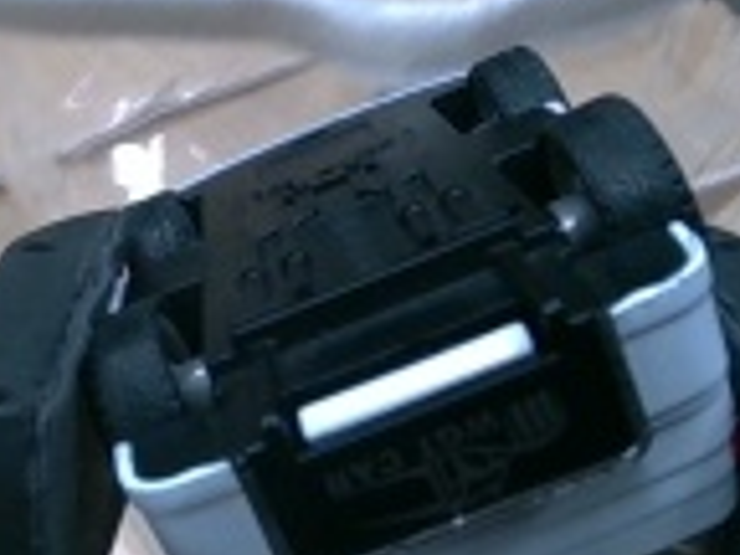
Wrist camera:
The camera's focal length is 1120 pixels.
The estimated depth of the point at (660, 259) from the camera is 7.6 centimeters.
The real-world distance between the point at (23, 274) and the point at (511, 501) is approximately 4.4 centimeters.
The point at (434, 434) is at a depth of 7.2 centimeters.
